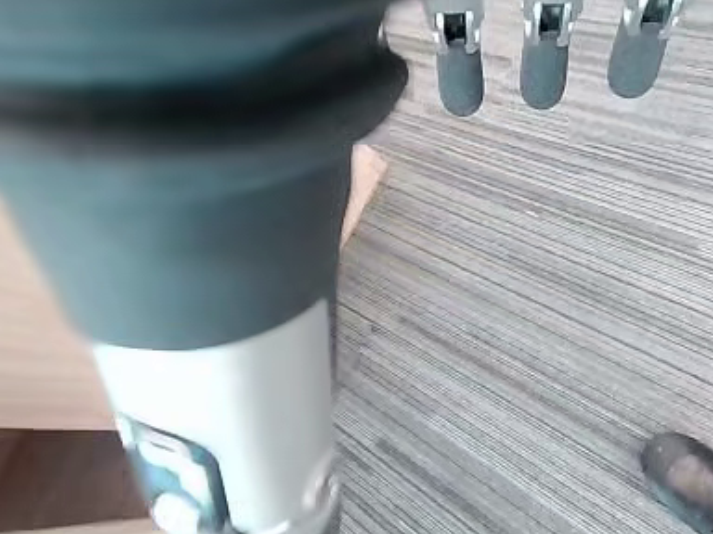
- Under 170 centimeters from the camera, the spot at pixel x=368, y=245?
- yes
- Under 80 centimeters from the camera, the spot at pixel x=643, y=310?
- yes
- Under 100 centimeters from the camera, the spot at pixel x=377, y=214?
- yes
- Under 40 centimeters from the camera, the spot at pixel x=388, y=329?
- no
- Under 90 centimeters from the camera, the spot at pixel x=570, y=460?
- yes
- Under 4 centimeters from the camera, the spot at pixel x=285, y=421?
- no
- Find the real distance, not the image one, between the spot at pixel x=388, y=329 and the spot at pixel x=570, y=460. [cm] Reply in plain English.
- I'd say 26 centimeters.
- Can you tell how far the spot at pixel x=552, y=431 is from the camera? [cm] Reply in plain English.
- Around 60 centimeters.
